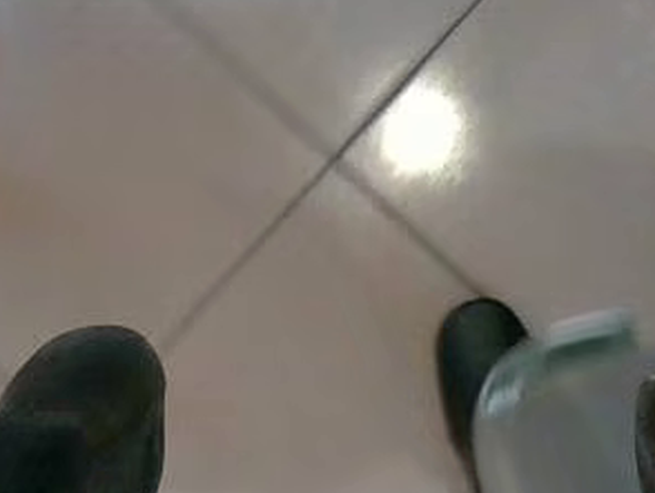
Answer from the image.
Of the spot at (16, 389) and the spot at (526, 70), the one in front from the camera's view is the spot at (16, 389).
Going straight from the spot at (16, 389) to the spot at (197, 262) covers 60 cm.
The 3D distance between the spot at (526, 70) and the spot at (116, 14) comes to 30 cm.
The spot at (517, 36) appears at a camera distance of 65 cm.
The range from the camera to the spot at (121, 39) is 69 cm.
